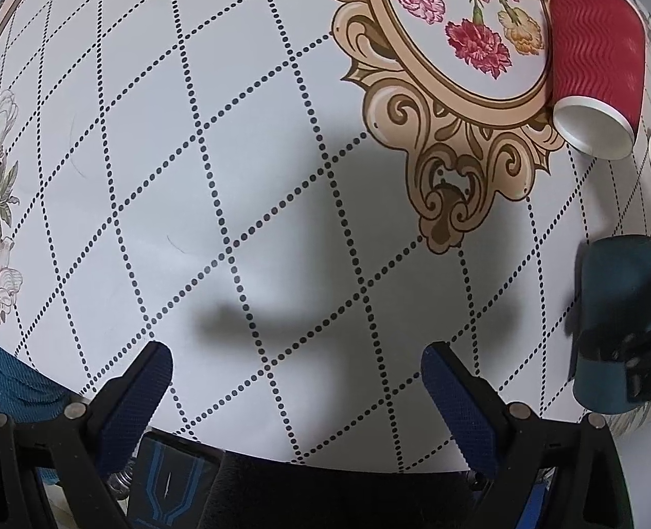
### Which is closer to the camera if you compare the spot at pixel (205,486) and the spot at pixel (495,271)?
From the camera's viewpoint, the closer of the spot at pixel (205,486) and the spot at pixel (495,271) is the spot at pixel (495,271).

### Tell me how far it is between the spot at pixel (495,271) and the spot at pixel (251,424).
The direct distance between the spot at pixel (495,271) and the spot at pixel (251,424) works out to 164 mm.

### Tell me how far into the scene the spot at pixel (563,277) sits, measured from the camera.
The distance from the camera to the spot at pixel (563,277) is 170 mm.

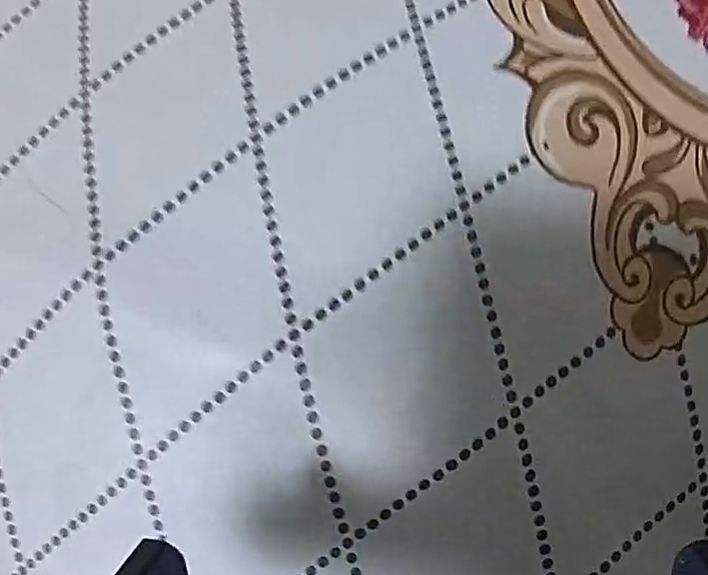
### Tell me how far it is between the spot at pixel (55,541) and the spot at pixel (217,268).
The direct distance between the spot at pixel (55,541) and the spot at pixel (217,268) works out to 107 mm.

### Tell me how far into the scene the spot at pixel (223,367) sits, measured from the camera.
The distance from the camera to the spot at pixel (223,367) is 181 mm.

